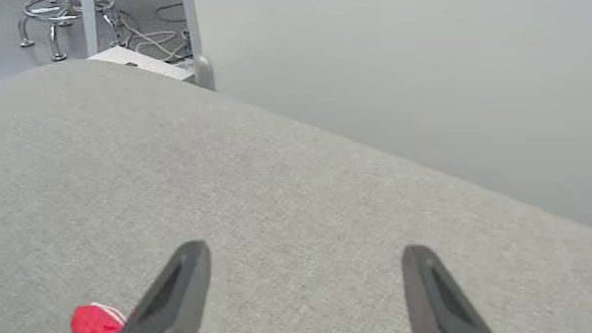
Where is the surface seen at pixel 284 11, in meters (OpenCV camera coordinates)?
(-0.018, -0.231, 0.747)

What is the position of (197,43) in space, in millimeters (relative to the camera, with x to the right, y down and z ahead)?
(-184, -228, 926)

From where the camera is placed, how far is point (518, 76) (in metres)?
0.56

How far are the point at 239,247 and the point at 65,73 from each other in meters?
0.42

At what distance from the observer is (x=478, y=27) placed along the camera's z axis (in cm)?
56.9

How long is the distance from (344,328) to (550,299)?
0.14m

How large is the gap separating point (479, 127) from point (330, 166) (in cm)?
27.6

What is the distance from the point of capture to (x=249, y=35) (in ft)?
2.70

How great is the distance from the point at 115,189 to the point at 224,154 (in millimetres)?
103

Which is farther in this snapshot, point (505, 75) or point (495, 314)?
point (505, 75)

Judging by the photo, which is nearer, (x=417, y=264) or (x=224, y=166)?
(x=417, y=264)

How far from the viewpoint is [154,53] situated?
5.229 ft

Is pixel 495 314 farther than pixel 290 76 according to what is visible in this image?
No

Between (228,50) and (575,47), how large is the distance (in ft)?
1.84

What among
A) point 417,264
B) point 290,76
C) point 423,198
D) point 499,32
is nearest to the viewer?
point 417,264

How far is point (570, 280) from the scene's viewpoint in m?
0.34

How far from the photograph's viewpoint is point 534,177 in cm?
60.9

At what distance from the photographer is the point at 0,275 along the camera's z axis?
340 millimetres

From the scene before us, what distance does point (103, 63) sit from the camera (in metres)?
0.67

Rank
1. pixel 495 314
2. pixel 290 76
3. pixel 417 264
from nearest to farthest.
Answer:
pixel 417 264 < pixel 495 314 < pixel 290 76

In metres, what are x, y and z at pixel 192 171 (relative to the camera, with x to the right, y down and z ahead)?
(-0.092, 0.005, 0.431)

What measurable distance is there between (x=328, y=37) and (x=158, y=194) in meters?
0.41

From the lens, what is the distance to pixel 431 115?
66.6 cm
